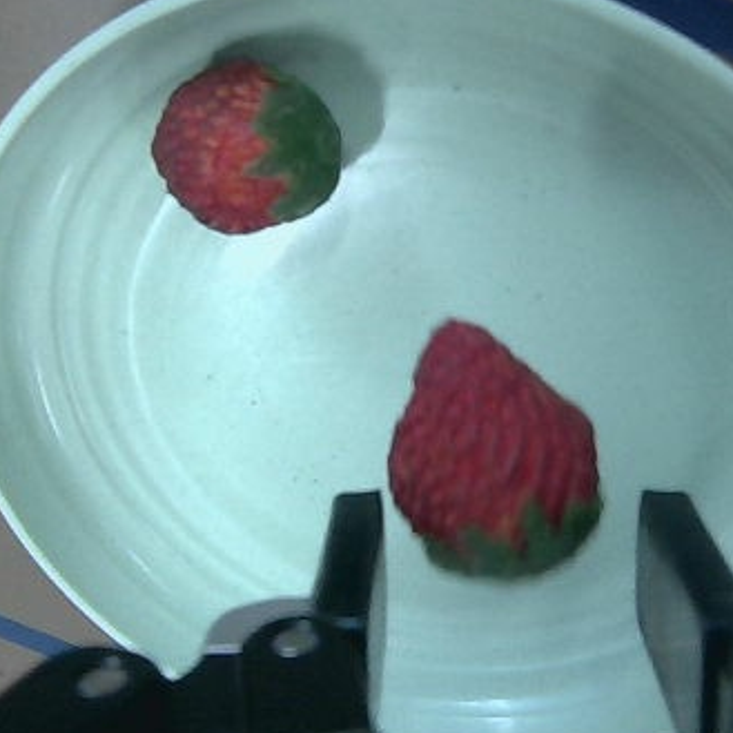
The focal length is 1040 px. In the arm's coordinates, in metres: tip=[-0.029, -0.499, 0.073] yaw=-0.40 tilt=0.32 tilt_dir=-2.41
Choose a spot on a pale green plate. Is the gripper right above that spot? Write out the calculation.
Pale green plate: pixel (567, 179)
Where the gripper would land: (514, 550)
Gap right in the image ≈ 0.004 m
Gap up in the image ≈ 0.035 m
Image right, in the arm's axes = (cos(yaw), sin(yaw)) = (cos(-0.40), sin(-0.40)) = (0.921, -0.389)
Image up, in the arm's axes = (-sin(yaw), cos(yaw)) = (0.389, 0.921)
Move = gap right * image right + gap up * image up = 0.004 * (0.921, -0.389) + 0.035 * (0.389, 0.921) = (0.017, 0.031) m
Goal = tip + move = (-0.029, -0.499) + (0.017, 0.031) = (-0.012, -0.468) m
Length of the move = sqrt(0.017^2 + 0.031^2) = 0.035 m
Lined up (within 0.02 m)? 0.035 >= 0.02, so no
